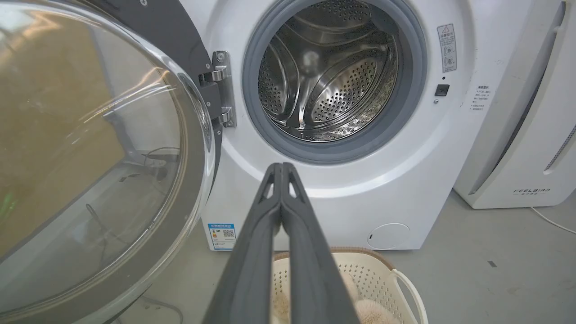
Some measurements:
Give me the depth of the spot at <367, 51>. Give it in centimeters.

Somewhere near 66.9cm.

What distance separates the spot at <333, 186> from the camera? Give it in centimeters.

Depth: 52.2cm.

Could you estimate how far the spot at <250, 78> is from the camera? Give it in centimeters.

Estimated at 40.1cm.

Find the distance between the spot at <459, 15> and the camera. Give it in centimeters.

33.8cm.

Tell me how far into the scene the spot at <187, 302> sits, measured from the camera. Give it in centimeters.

Somewhere near 54.2cm.

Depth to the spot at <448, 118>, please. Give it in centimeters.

42.5cm.

